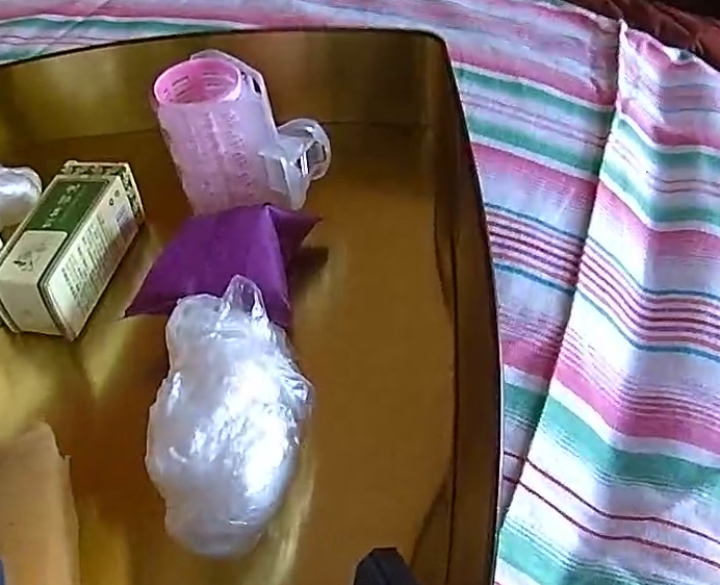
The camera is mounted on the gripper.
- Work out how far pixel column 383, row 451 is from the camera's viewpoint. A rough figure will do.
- The camera is 196 millimeters from pixel column 383, row 451.
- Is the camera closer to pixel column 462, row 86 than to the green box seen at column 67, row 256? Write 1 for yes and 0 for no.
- 0
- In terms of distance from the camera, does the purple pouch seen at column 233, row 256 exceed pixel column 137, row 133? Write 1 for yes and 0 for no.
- 0
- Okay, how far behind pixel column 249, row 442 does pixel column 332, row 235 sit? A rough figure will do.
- The gap is 103 millimeters.
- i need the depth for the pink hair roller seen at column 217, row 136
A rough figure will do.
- It's 219 millimeters away.
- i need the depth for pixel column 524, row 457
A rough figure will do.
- Somewhere near 193 millimeters.
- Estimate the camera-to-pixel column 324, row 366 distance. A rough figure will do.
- About 216 millimeters.
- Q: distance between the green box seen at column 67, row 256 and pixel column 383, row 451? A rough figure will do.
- About 128 millimeters apart.
